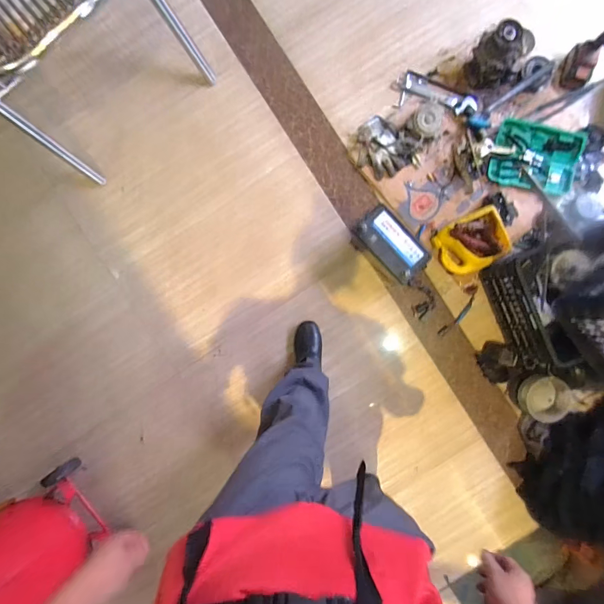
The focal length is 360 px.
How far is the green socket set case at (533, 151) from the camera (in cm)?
117.6
